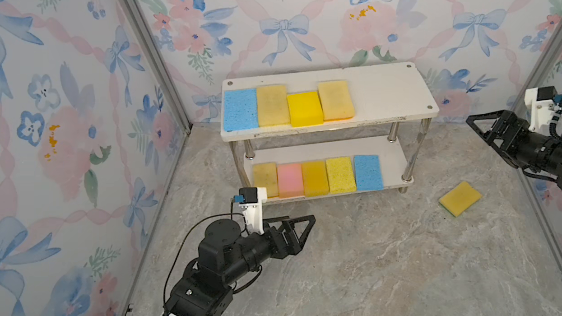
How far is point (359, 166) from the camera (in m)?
1.015
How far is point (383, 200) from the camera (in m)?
1.033
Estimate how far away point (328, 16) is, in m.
0.955
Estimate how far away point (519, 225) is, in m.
0.983
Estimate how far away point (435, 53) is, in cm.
104.7
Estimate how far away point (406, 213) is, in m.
1.008
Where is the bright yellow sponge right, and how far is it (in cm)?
(305, 108), 74.8 cm
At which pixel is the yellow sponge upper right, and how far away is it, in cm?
(336, 103), 76.9 cm
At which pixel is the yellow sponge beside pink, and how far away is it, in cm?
(341, 179), 98.6 cm
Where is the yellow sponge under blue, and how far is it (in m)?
(273, 99), 0.772 m
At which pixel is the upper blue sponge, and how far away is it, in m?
(367, 167), 1.015 m
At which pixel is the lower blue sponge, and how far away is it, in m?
(240, 106), 0.766 m
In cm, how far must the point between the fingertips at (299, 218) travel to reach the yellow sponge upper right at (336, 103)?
27.0
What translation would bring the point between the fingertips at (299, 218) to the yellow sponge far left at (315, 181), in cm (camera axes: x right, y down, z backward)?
2.4, -6.2, -24.9
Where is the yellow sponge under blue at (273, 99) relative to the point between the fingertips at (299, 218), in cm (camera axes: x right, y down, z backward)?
-6.4, -26.2, -5.0
